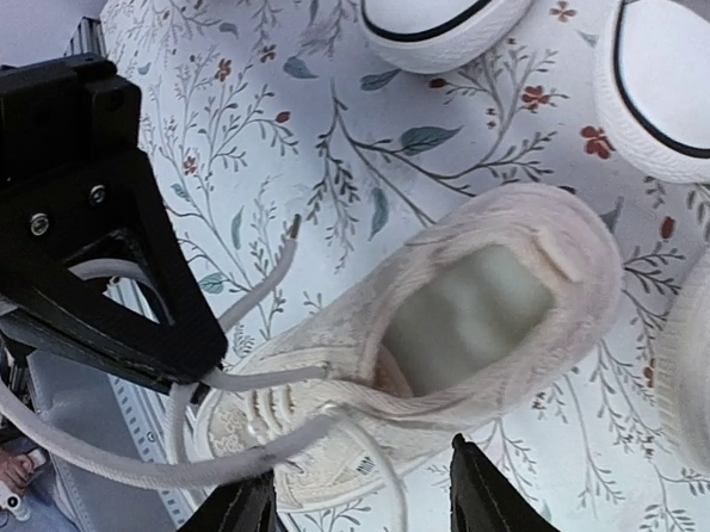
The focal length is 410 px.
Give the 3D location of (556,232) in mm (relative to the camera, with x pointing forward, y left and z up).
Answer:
(90, -49, 8)

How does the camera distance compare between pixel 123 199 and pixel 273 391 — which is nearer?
pixel 123 199

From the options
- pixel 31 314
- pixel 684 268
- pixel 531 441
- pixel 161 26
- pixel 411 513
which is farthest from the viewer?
pixel 161 26

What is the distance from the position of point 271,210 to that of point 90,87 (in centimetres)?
15.1

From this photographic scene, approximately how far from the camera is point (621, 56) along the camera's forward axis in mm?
110

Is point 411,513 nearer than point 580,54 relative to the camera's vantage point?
No

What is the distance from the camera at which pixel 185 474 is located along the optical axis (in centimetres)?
7.2

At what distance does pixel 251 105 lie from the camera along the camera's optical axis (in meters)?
0.254

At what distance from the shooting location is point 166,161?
304 millimetres

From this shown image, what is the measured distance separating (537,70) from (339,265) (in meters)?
0.142

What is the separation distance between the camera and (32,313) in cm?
8.5

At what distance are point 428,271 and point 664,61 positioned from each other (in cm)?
11.2

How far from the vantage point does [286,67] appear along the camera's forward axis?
0.237 m

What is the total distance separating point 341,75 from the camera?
0.216 metres

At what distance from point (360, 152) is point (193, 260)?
0.501 ft

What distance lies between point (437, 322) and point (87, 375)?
0.456m

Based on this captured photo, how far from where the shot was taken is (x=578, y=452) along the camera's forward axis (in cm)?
15.5

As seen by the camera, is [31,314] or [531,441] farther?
[531,441]

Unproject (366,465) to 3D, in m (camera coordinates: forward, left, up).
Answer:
(0.142, -0.004, -0.076)

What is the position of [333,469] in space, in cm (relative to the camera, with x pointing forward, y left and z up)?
(15.7, 0.9, -8.6)

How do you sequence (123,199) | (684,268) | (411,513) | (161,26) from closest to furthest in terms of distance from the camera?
(123,199) → (684,268) → (411,513) → (161,26)

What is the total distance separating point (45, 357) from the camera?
1.649 ft

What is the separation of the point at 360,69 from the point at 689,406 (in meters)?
0.221
